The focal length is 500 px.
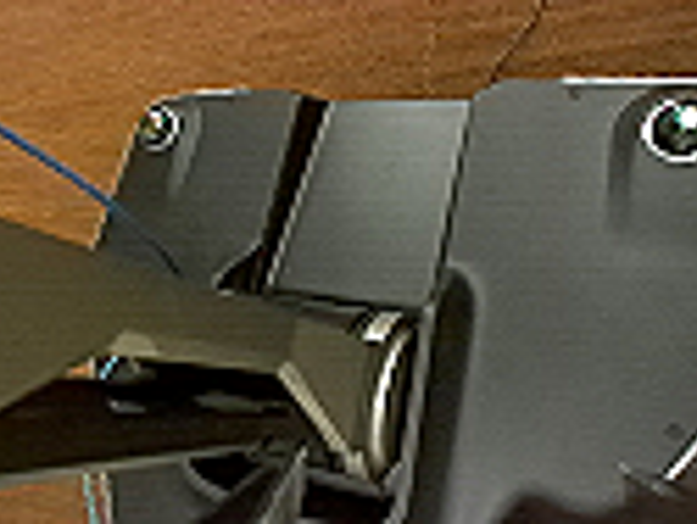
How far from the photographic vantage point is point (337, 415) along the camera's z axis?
354mm

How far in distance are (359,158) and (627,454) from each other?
14.28 inches

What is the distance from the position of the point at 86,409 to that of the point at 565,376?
31.9cm

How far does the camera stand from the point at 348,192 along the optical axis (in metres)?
0.522

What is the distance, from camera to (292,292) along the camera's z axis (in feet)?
1.630

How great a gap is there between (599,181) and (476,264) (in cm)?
12.2

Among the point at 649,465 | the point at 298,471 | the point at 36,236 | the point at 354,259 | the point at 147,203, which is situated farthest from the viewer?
the point at 147,203

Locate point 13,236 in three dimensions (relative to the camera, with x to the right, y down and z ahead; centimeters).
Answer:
(-11.8, -0.9, 18.8)

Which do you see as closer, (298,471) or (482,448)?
(298,471)

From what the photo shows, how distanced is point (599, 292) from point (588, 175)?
99 mm

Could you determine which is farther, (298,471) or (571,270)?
(571,270)

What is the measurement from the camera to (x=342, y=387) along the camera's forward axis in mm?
356

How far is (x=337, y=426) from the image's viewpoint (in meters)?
0.354

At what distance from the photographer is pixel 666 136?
0.382 metres

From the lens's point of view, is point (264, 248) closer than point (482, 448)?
No

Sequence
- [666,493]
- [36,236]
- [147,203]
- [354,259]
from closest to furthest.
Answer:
1. [666,493]
2. [36,236]
3. [354,259]
4. [147,203]

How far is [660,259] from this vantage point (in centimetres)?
37.0

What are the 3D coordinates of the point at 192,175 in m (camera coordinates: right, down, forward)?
(-0.171, -0.096, 0.572)

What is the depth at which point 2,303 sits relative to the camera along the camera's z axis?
184 millimetres

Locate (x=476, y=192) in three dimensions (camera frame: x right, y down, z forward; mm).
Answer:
(113, -61, 435)

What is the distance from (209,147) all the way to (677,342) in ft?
1.609

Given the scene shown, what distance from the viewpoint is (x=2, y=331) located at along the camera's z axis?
18.4 centimetres

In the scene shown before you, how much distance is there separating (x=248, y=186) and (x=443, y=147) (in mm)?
205
